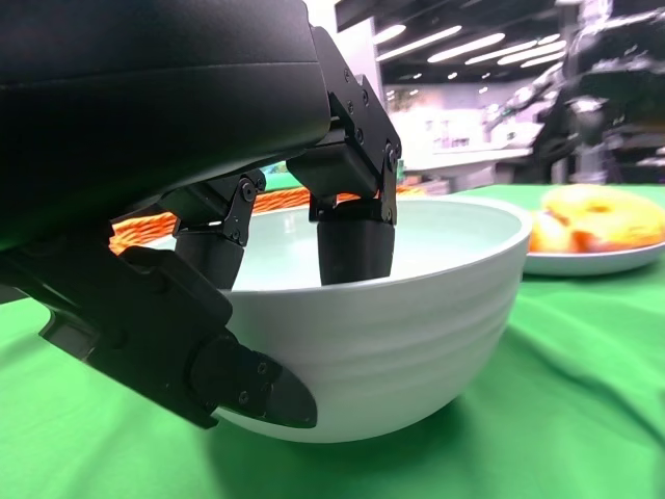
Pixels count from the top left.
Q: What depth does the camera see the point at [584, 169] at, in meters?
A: 2.823 m.
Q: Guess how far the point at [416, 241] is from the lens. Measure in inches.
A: 9.2 in.
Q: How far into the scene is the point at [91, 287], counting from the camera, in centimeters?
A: 6.1 cm.
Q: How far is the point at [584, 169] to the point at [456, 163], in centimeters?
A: 195.8 cm.
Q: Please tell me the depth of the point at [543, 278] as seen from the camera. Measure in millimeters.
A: 371 mm.
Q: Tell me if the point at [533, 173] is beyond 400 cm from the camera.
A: No.
